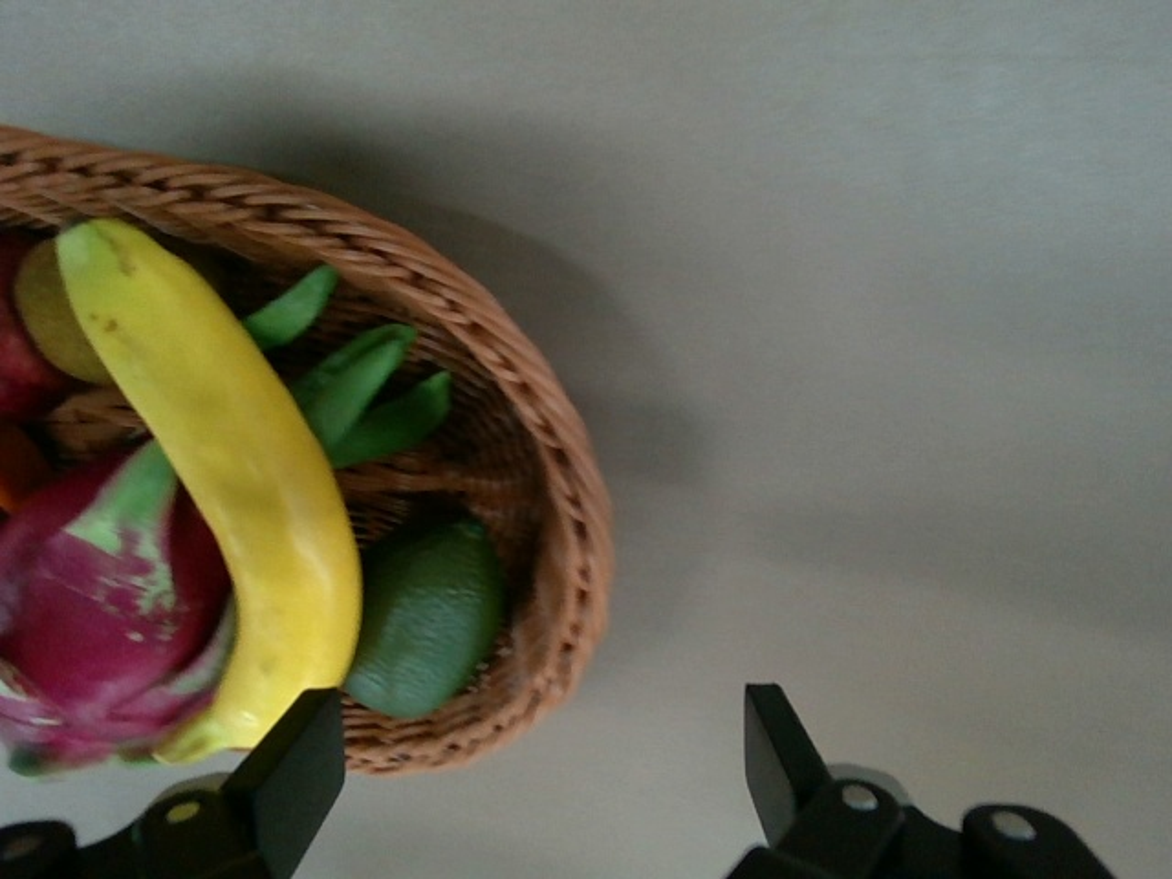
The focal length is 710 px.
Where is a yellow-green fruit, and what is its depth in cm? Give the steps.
Pixel: (433, 577)
Edges: (414, 716), (442, 523)
Apparent size = sqrt((442 - 414)**2 + (716 - 523)**2) = 195 px
Physical size ~ 7.4 cm
Depth = focal length * physical size / apparent size = 710 * 7.4 / 195 = 26.9 cm
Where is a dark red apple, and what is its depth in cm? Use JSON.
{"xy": [33, 385], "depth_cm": 23.9}
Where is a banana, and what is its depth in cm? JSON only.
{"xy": [233, 434], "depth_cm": 21.0}
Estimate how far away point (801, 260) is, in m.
0.257
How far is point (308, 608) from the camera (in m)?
0.227
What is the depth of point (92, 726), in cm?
25.4
